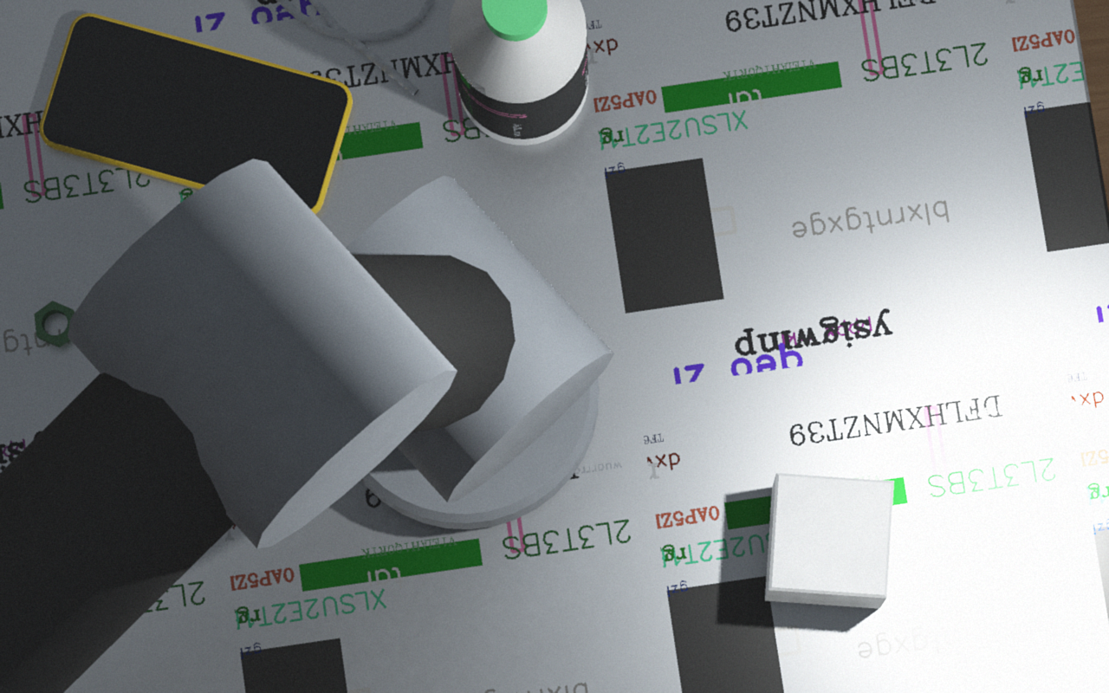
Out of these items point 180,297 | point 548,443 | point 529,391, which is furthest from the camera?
point 548,443

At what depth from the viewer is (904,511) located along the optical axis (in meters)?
2.078

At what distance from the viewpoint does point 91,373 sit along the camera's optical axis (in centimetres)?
209.5

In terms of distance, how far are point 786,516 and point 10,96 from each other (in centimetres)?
44.5

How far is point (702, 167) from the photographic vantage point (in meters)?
2.106

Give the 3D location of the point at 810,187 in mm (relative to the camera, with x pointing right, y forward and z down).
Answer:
(127, 2104, -79)

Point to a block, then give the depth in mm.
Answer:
(829, 540), 2020 mm

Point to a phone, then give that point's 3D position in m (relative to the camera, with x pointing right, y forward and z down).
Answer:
(191, 109), at (-0.181, 2.107, -0.118)

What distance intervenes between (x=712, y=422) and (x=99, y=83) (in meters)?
0.349

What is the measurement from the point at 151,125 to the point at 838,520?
396 mm

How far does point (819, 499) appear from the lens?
2023 millimetres

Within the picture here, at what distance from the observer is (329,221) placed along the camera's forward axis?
210.5cm

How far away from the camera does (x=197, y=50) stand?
6.926ft

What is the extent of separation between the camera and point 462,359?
69.48 inches

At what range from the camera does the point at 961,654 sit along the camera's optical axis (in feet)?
6.781

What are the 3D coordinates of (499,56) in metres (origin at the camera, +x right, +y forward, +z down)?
(-0.026, 1.976, -0.135)

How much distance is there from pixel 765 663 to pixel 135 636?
1.012 feet

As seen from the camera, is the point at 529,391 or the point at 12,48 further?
the point at 12,48

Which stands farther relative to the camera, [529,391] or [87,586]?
[529,391]
